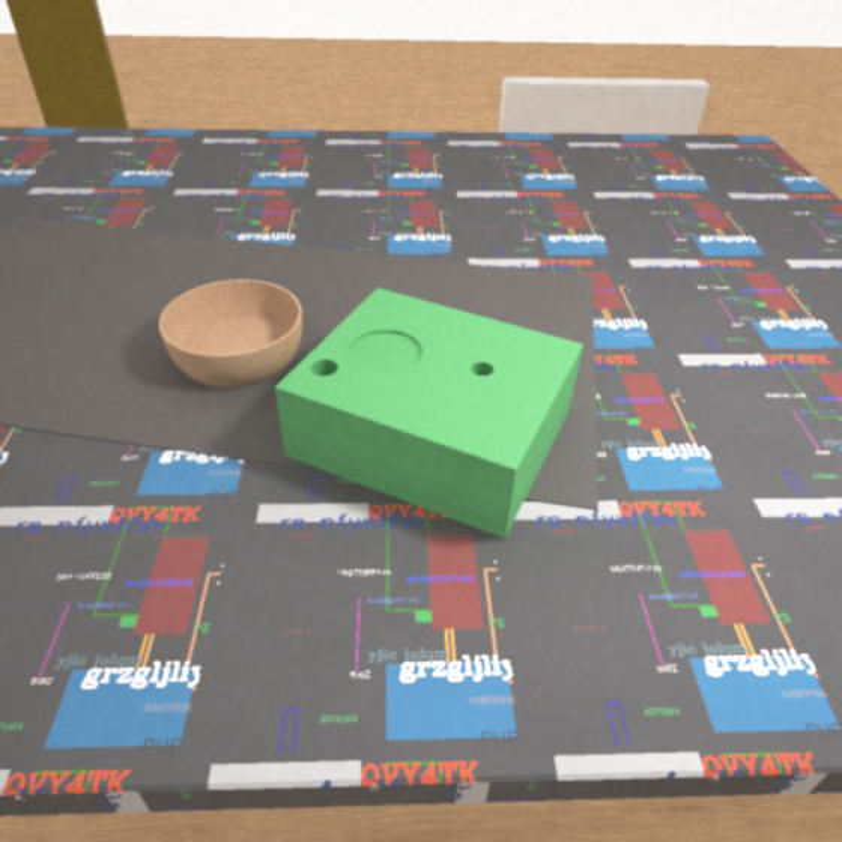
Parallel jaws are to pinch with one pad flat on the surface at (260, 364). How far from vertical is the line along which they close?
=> ~82 degrees.
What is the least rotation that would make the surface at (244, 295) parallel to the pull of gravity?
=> ~7 degrees.
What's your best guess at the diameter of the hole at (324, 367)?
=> ~1.8 centimeters.
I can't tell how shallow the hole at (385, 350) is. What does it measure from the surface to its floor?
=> ~0.3 centimeters.
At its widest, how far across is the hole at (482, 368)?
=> ~1.5 centimeters.
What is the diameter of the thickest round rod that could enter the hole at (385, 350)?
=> ~4.9 centimeters.
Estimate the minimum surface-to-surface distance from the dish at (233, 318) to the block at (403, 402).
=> ~4.5 centimeters.
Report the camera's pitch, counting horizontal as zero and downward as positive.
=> ~41 degrees.
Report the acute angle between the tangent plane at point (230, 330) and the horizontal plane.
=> ~0 degrees.
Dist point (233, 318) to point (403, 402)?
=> ~23.0 centimeters.
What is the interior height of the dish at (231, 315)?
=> ~3.1 centimeters.
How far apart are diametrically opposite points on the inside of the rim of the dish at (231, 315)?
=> ~10.3 centimeters.
